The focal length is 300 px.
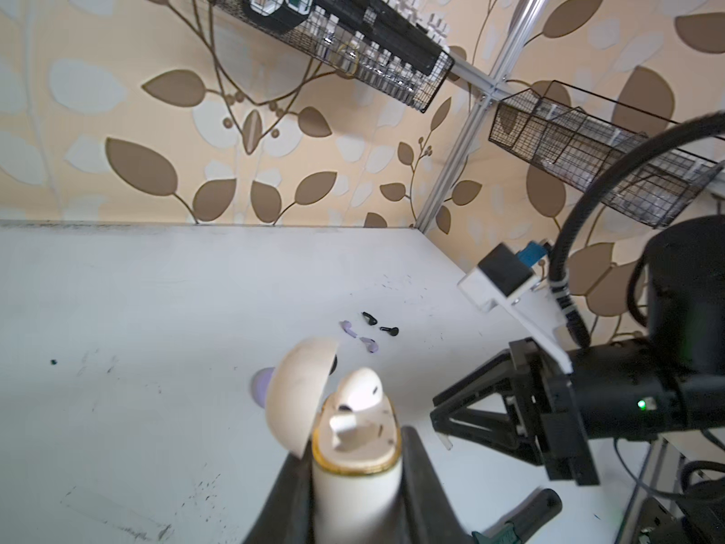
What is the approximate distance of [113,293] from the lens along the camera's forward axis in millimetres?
395

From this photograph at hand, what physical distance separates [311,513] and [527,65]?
3.202ft

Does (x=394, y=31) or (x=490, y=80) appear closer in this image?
(x=394, y=31)

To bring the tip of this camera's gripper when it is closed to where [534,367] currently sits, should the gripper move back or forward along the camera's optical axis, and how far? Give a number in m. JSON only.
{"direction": "forward", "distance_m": 0.127}

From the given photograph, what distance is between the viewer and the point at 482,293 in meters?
0.231

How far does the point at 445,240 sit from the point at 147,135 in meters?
0.803

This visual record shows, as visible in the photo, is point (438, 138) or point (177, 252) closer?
point (177, 252)

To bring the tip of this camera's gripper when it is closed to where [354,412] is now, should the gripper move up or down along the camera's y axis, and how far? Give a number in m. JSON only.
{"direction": "up", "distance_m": 0.017}

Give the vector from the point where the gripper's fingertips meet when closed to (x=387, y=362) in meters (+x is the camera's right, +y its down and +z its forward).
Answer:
(0.042, 0.085, 0.394)

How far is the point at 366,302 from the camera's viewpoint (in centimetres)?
58.6

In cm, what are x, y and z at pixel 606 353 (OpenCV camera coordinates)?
(17.3, 5.4, 21.6)

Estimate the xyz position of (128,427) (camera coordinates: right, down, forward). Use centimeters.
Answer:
(-23.0, 14.2, 29.3)

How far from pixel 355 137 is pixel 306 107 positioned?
5.47 inches

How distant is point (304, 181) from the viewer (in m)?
0.685

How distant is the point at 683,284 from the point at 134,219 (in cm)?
68.7

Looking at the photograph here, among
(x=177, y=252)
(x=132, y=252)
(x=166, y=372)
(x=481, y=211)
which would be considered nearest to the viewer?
(x=166, y=372)

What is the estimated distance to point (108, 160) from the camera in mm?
466

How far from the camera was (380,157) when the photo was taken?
0.769 metres

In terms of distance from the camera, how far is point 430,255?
2.814ft

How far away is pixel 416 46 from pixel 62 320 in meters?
0.575

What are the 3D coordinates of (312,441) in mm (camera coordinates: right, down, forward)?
(-12, 37, 70)

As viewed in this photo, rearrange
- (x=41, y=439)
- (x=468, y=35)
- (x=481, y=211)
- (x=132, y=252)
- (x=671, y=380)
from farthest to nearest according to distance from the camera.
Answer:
1. (x=481, y=211)
2. (x=468, y=35)
3. (x=132, y=252)
4. (x=41, y=439)
5. (x=671, y=380)

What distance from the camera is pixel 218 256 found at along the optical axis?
0.531m

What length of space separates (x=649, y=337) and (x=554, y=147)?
620mm

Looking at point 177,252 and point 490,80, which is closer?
point 177,252

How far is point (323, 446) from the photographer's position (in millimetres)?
69

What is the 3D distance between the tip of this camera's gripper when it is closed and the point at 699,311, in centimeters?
18.1
